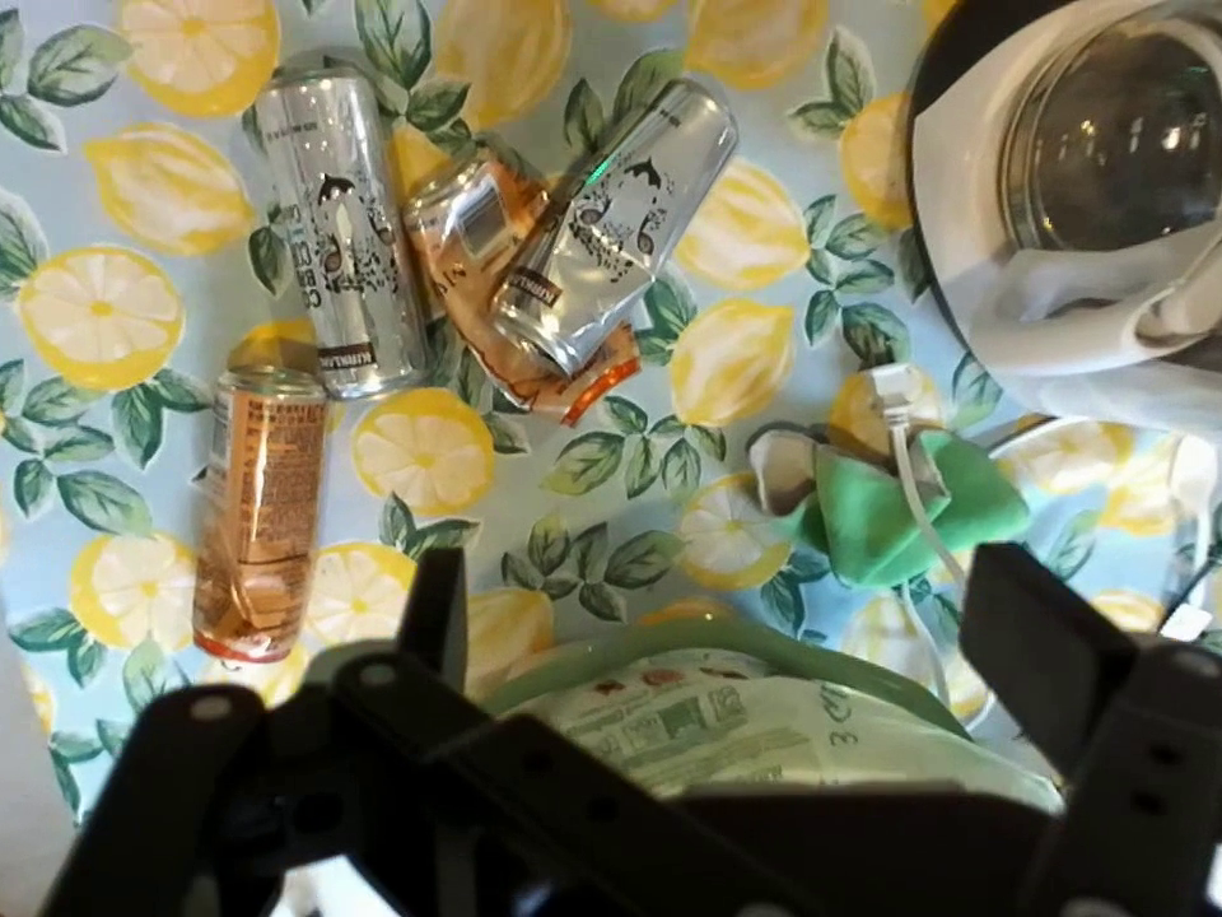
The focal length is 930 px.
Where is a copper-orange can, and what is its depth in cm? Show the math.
Position in the image: (265, 469)
Edges: (209, 509), (317, 520)
Apparent size = √((317 - 209)² + (520 - 509)²) = 109 px
Actual size ≈ 5.5 cm
Depth = focal length · actual size / apparent size = 930 · 5.5 / 109 = 46.9 cm
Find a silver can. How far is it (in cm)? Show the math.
Position in the image: (321, 131)
Edges: (307, 72), (389, 390)
Apparent size = √((389 - 307)² + (390 - 72)²) = 328 px
Actual size ≈ 15.3 cm
Depth = focal length · actual size / apparent size = 930 · 15.3 / 328 = 43.4 cm
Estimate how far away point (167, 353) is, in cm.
50.3
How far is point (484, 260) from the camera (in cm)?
47.6
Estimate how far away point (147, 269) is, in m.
0.492
